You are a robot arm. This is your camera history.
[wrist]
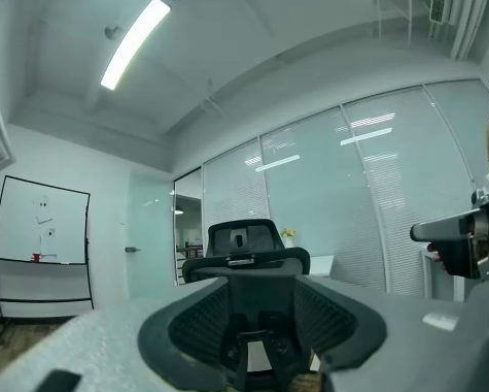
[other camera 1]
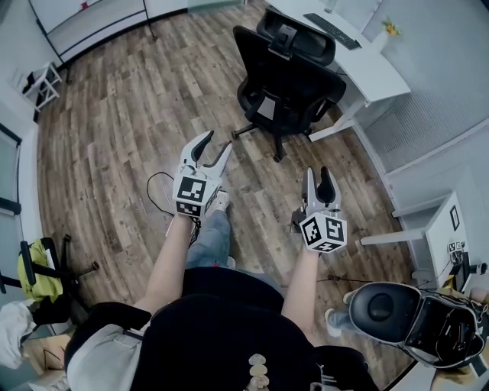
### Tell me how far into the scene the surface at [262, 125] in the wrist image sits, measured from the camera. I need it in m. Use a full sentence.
The estimated depth of the surface at [262, 125] in the wrist image from the camera is 1.99 m.

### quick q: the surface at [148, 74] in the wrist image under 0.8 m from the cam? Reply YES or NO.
NO.

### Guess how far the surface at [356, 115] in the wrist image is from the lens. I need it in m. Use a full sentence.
In camera coordinates, the surface at [356, 115] in the wrist image has a depth of 1.32 m.

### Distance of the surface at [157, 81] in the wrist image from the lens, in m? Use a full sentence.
Seen from the camera, the surface at [157, 81] in the wrist image lies at a depth of 1.96 m.

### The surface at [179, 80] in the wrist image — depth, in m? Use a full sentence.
The camera's distance to the surface at [179, 80] in the wrist image comes out to 2.03 m.

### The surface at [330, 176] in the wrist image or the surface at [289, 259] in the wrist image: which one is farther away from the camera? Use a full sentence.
Between the surface at [330, 176] in the wrist image and the surface at [289, 259] in the wrist image, the one lying at greater depth is the surface at [330, 176] in the wrist image.

